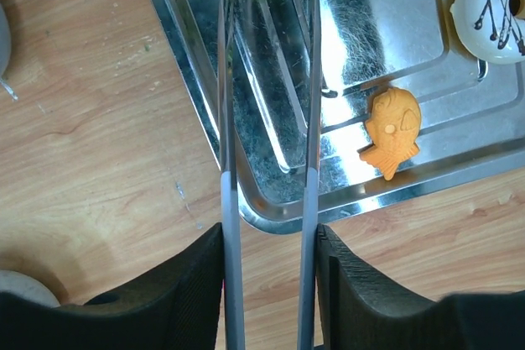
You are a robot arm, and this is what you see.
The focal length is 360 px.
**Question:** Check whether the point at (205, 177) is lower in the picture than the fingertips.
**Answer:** No.

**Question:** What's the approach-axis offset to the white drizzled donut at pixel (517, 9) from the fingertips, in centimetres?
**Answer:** Looks like 14.3 centimetres.

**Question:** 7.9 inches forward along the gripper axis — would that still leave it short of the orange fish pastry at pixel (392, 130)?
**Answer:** No

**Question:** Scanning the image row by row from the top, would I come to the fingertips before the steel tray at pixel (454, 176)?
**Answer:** No.

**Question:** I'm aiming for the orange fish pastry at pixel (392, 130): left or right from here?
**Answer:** Looks like right.

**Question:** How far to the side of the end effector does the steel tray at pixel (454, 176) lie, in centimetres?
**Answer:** It comes to 12.8 centimetres right.

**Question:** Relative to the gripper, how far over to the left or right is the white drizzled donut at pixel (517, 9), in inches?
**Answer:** Roughly 5.8 inches right.

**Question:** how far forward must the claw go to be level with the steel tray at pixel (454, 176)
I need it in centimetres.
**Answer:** Around 9.4 centimetres forward.

